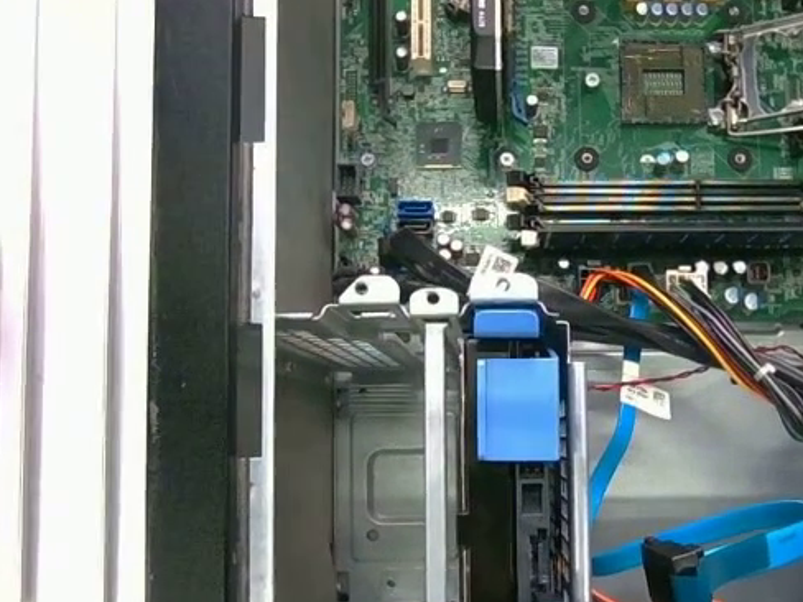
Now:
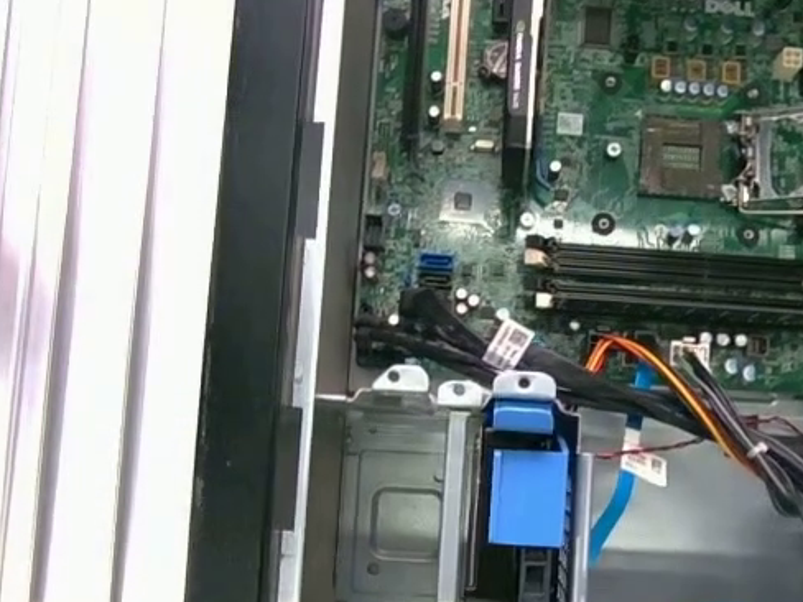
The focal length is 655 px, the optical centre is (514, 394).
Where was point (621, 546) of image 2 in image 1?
[625, 494]
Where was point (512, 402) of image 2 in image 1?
[492, 307]
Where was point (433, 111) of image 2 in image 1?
[400, 52]
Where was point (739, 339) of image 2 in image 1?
[738, 266]
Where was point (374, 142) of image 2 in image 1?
[342, 91]
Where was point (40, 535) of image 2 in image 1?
[27, 525]
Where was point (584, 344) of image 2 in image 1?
[576, 283]
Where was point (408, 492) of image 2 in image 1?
[404, 453]
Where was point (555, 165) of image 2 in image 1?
[531, 99]
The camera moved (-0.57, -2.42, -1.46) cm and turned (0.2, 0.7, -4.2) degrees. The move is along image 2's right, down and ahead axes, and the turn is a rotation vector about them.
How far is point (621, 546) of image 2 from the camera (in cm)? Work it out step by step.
In image 1: (625, 494)
Lens distortion: small
With the camera's turn undone = (625, 494) rotated by (-0.2, -0.7, 4.2) degrees = (609, 504)
Parallax in y = 504 - 546 = -42 px
Pixels from centre = 504 - 394 = 110 px
Depth = (focal length * move down - pixels from centre * move ahead) / parallax = (655 * (-2.42) - 110 * (-1.46)) / (-42) = (-1585.1 - (-160.6)) / (-42) = -1424.5 / (-42) = 33.9 cm
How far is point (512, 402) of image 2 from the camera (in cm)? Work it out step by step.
In image 1: (492, 307)
Lens distortion: small
With the camera's turn undone = (492, 307) rotated by (-0.2, -0.7, 4.2) degrees = (490, 308)
Parallax in y = 308 - 402 = -94 px
Pixels from centre = 308 - 394 = -86 px
Depth = (focal length * move down - pixels from centre * move ahead) / parallax = (655 * (-2.42) - (-86) * (-1.46)) / (-94) = (-1585.1 - 125.56) / (-94) = -1710.66 / (-94) = 18.2 cm
